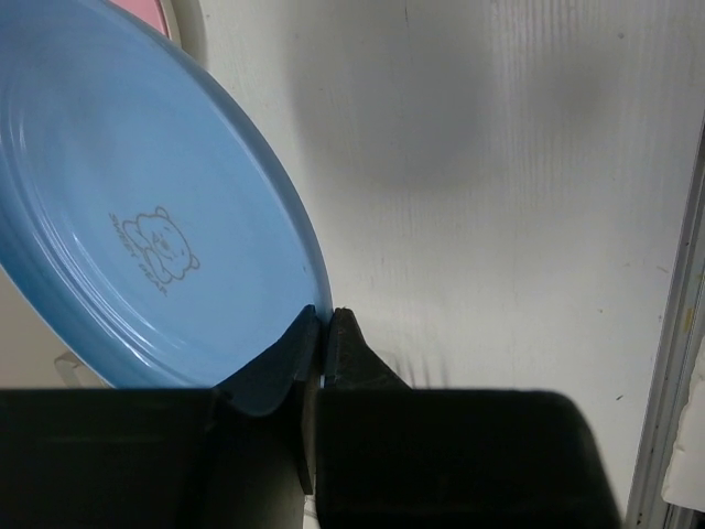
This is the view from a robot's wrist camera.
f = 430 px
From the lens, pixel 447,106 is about 27.6 centimeters away.
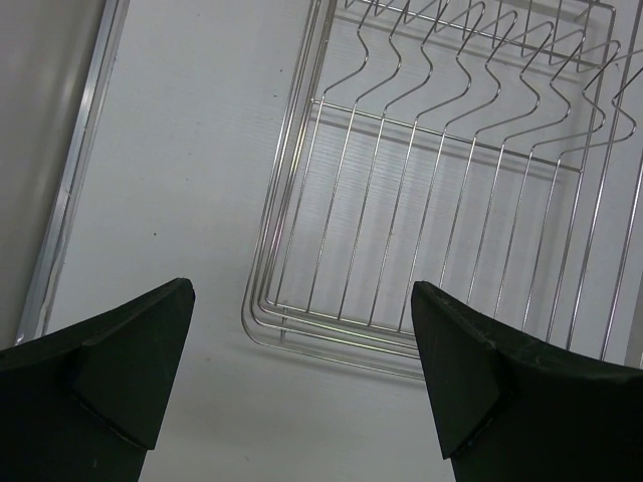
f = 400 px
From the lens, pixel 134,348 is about 10.3 centimeters away.
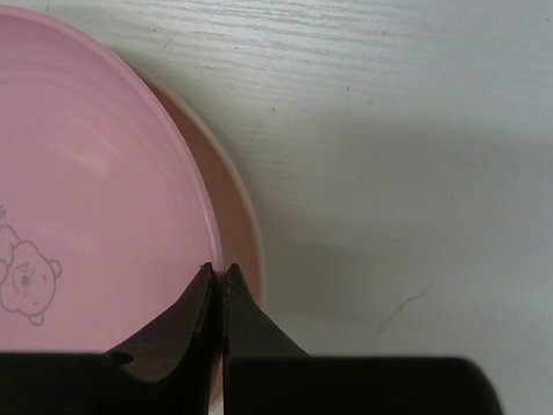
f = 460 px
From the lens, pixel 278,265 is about 21.5 centimeters away.
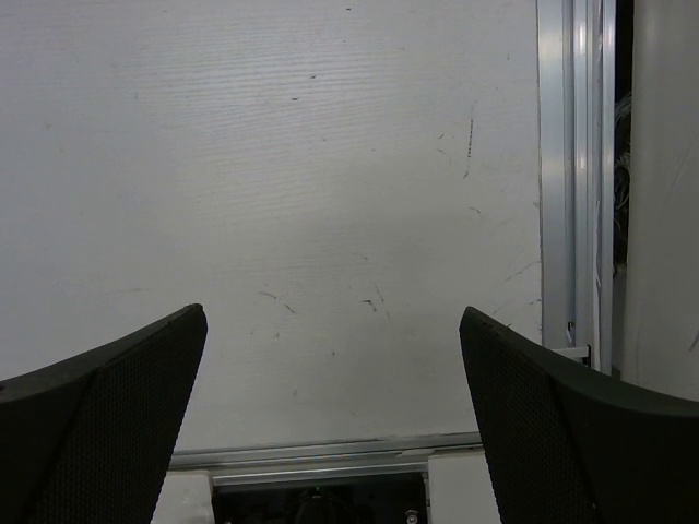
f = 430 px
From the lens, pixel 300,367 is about 38.0 centimeters away.
